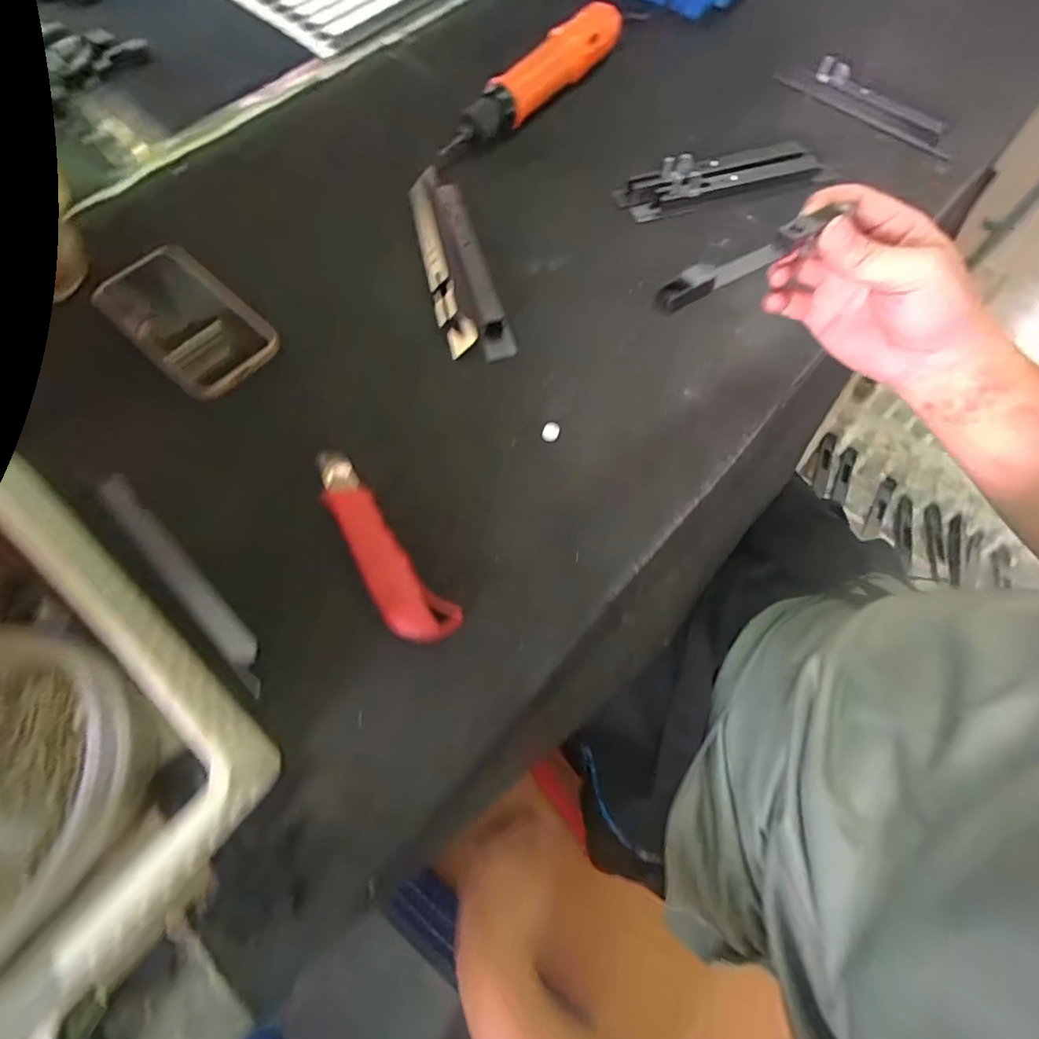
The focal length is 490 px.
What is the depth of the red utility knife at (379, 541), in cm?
34.3
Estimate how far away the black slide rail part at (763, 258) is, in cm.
28.9
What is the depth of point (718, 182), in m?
0.47
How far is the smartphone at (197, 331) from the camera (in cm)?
41.4
